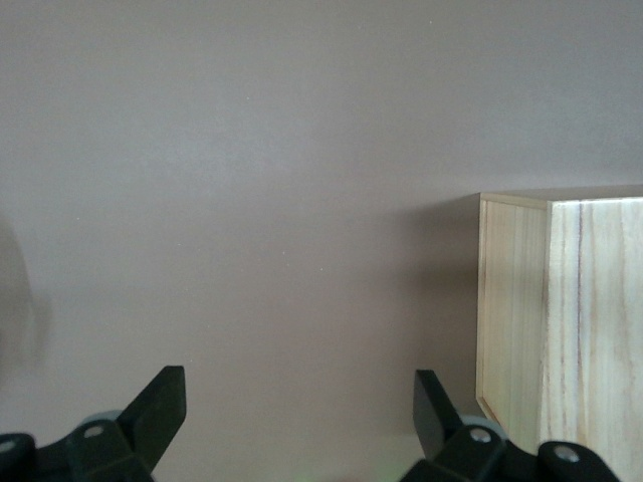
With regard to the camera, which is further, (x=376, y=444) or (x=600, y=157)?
(x=376, y=444)

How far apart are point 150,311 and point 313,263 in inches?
11.34

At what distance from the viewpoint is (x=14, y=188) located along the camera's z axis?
0.624m

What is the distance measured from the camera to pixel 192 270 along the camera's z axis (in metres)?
0.634

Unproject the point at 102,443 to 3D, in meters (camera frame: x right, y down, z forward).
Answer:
(-0.062, 0.056, 0.109)

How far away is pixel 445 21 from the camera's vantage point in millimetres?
556

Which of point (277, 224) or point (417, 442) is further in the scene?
point (417, 442)

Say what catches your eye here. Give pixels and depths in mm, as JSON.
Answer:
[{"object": "box", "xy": [563, 332], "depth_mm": 405}]

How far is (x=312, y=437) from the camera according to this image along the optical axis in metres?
0.673

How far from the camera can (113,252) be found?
0.635 metres

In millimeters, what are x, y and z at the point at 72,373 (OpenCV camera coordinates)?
(-439, 223, 673)

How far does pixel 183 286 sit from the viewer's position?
2.097ft

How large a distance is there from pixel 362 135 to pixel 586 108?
33.1 centimetres

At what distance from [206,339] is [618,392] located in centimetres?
56.6

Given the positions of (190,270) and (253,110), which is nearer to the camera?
(253,110)

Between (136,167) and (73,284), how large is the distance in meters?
0.229

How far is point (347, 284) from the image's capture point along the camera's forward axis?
62.7 cm

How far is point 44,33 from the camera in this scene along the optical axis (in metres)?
0.583
